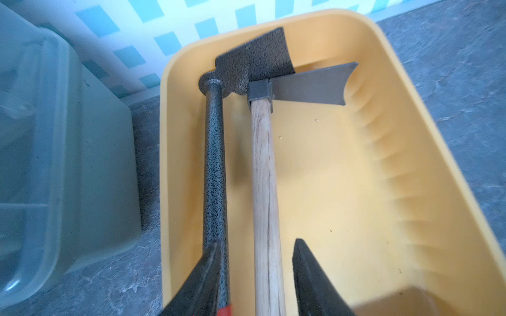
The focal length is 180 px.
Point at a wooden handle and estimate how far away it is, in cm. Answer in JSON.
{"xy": [264, 163], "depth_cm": 18.1}
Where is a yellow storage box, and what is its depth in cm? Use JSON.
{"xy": [397, 153], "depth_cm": 19.7}
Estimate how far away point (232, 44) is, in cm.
20.7
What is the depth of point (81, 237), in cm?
13.3
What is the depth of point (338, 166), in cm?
22.2
